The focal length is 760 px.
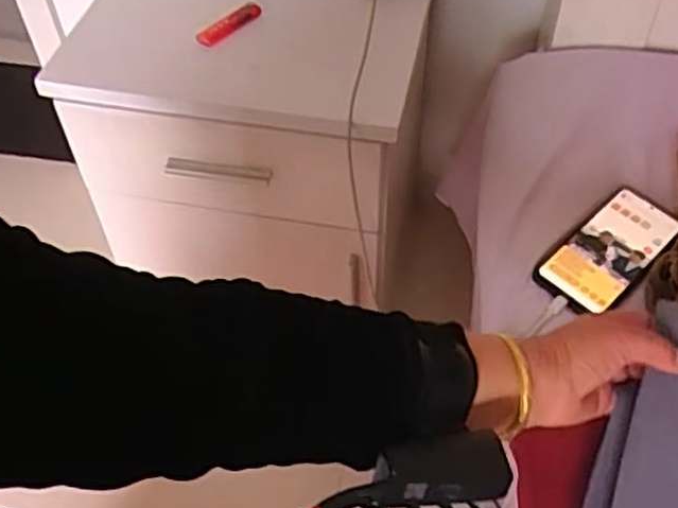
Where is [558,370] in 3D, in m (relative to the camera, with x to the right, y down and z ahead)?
(0.136, 0.072, 0.464)

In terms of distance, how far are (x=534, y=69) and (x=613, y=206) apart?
197 mm

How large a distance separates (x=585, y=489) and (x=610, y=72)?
50.9 centimetres

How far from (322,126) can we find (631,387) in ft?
1.334

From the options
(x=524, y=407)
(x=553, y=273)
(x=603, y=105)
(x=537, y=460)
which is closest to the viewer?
(x=524, y=407)

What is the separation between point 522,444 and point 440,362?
0.188 m

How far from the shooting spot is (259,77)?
88.7 centimetres

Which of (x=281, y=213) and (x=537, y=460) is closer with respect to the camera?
(x=537, y=460)

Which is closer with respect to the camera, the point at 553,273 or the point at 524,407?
the point at 524,407

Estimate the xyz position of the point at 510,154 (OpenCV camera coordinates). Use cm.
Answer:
(18.9, -11.0, 82.2)

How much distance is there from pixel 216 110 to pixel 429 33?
58.0 centimetres

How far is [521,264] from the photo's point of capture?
0.729 m

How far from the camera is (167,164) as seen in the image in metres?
0.866

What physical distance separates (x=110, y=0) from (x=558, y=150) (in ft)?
1.958

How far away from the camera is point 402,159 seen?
138.6cm

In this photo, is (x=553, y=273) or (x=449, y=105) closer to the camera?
(x=553, y=273)

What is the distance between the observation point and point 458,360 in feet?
1.411

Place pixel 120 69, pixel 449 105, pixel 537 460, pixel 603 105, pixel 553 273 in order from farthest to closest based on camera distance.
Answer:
pixel 449 105 > pixel 120 69 > pixel 603 105 > pixel 553 273 > pixel 537 460

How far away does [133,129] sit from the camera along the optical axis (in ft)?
2.760

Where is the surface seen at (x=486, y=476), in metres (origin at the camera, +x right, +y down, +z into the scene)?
(0.078, 0.118, 0.397)

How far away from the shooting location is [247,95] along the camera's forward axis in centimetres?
88.7

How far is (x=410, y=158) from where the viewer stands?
136.6cm

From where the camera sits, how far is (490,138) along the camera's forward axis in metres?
0.846
